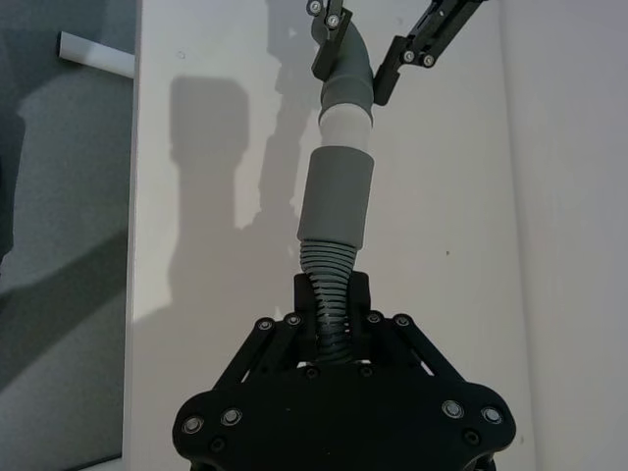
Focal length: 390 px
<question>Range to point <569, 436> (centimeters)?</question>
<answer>approximately 47.7 centimeters</answer>
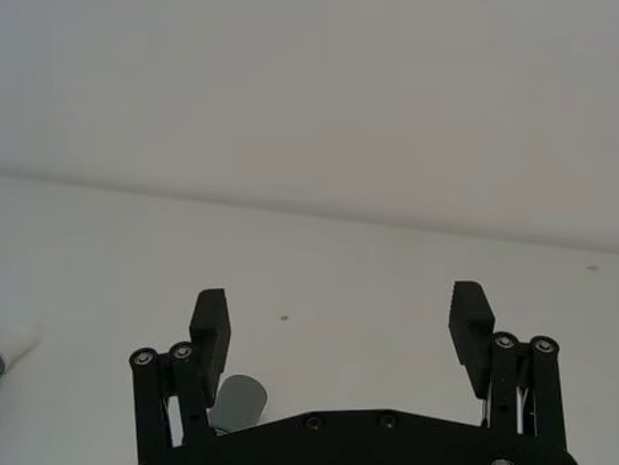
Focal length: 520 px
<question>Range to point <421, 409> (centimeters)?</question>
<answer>approximately 31.3 centimeters</answer>
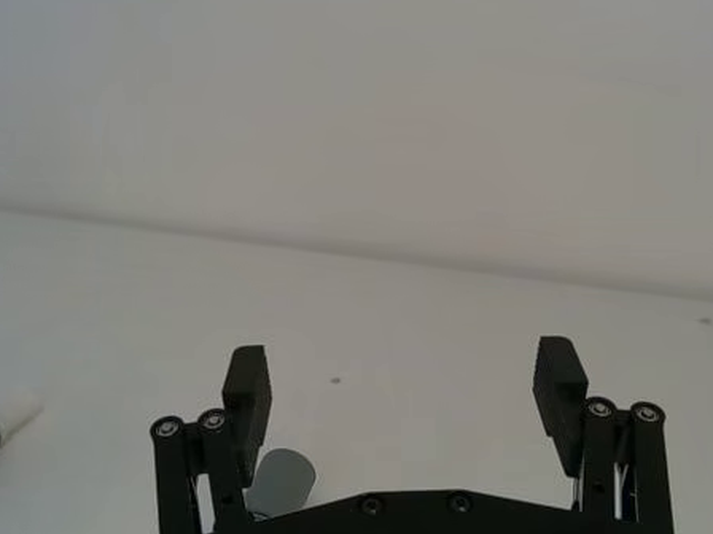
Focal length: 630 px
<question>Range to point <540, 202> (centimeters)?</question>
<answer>approximately 47.8 centimeters</answer>
